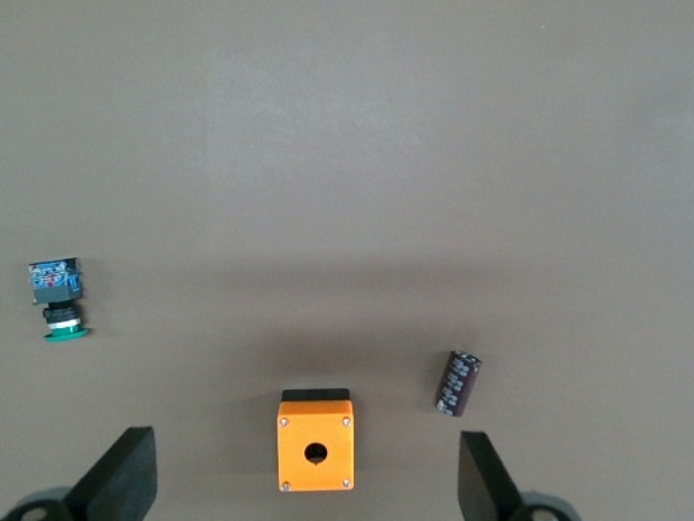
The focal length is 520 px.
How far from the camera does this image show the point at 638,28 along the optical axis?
0.510 m

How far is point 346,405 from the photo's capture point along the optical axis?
0.511m

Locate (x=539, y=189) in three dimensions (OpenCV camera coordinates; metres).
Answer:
(0.197, -0.073, 0.529)

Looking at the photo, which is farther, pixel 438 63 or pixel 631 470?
pixel 631 470

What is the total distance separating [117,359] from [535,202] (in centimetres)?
46.0

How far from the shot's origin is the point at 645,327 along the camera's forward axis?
0.557 meters

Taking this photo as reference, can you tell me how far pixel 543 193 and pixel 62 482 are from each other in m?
0.592

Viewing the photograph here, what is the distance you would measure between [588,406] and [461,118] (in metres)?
0.342

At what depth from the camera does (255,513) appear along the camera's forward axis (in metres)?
0.568

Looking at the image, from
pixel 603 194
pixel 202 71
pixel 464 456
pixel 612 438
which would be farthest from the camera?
pixel 612 438

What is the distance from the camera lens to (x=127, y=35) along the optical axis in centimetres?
48.8

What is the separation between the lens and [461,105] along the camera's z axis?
51.3 cm

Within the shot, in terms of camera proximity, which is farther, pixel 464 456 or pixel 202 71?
pixel 202 71

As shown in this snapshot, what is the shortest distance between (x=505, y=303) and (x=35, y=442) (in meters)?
0.517

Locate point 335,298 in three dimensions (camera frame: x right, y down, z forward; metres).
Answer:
(-0.012, 0.039, 0.536)

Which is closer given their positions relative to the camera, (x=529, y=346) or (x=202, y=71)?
(x=202, y=71)

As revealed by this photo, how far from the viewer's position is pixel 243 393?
547 millimetres

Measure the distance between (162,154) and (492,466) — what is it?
0.463 metres

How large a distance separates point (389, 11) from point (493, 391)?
1.329 feet

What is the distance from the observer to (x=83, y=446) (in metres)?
0.548

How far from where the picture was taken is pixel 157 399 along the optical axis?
0.544 meters

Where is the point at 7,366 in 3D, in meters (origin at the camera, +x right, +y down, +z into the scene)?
(-0.351, 0.109, 0.531)

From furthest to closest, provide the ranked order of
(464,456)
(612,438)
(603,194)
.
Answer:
(612,438), (603,194), (464,456)
